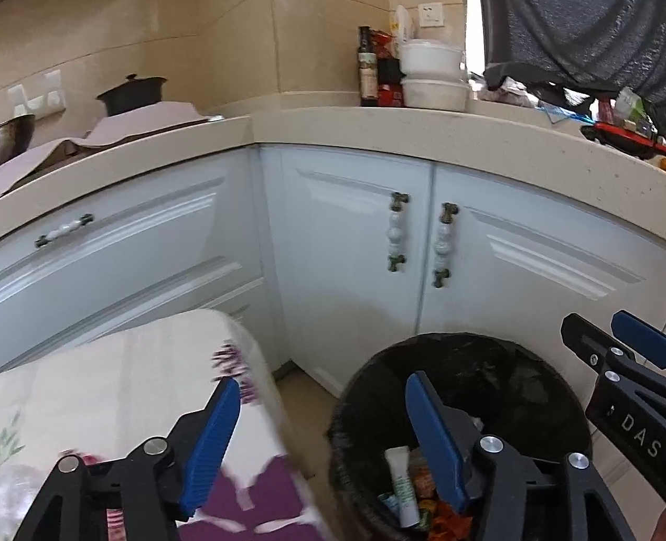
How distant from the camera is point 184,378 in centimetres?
22.8

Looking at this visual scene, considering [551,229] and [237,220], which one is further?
[237,220]

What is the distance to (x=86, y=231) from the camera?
43.7cm

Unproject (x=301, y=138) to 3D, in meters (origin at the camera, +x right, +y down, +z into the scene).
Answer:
(-0.051, -0.222, 0.507)

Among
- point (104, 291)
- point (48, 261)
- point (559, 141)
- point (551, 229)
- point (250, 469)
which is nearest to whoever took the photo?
point (250, 469)

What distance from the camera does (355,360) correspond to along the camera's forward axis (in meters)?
0.671

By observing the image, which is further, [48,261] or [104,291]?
[104,291]

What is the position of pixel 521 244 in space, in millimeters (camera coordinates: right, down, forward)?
(220, -36, 331)

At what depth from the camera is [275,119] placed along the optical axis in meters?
0.531

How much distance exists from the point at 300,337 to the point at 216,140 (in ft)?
1.715

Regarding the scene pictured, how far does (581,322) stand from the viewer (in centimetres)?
13.0

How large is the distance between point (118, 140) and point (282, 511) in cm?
60.7

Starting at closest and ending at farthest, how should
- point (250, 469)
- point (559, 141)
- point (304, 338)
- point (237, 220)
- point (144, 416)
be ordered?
point (250, 469) < point (144, 416) < point (559, 141) < point (237, 220) < point (304, 338)

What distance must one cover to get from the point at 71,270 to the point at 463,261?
63.5 cm

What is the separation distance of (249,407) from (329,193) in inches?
16.04

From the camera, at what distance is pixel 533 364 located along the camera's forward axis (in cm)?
31.7

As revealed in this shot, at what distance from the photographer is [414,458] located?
1.015 feet

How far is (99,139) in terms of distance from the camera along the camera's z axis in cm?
46.2

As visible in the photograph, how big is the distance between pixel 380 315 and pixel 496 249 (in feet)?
0.831

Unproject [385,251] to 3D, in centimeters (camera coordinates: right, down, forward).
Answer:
(8.0, -2.9, 49.3)

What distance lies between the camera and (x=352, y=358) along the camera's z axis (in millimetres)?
678

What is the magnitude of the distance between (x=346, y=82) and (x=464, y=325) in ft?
2.384
